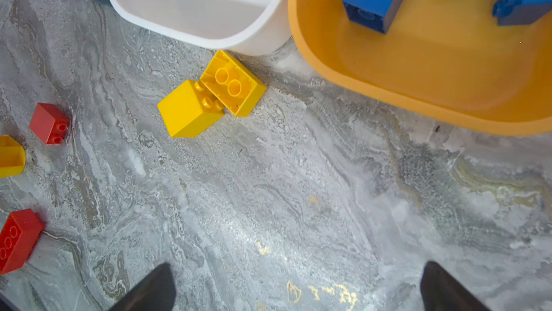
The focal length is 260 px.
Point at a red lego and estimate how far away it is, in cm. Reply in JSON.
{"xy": [24, 226], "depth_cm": 30.2}
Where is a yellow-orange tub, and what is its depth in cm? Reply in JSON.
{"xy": [489, 78], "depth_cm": 17.6}
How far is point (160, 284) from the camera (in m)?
0.087
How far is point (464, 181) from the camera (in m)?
0.183
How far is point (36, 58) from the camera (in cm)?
33.7
